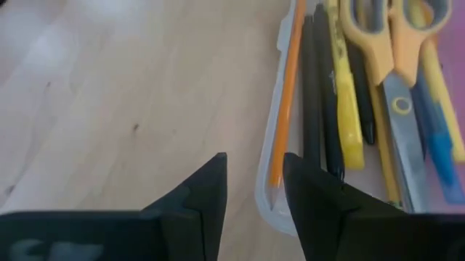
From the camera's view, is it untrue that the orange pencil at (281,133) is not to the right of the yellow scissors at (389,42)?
no
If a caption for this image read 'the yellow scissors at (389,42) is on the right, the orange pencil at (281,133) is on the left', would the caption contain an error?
no
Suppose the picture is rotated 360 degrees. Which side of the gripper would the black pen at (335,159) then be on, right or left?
right
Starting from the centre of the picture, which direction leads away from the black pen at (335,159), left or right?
left
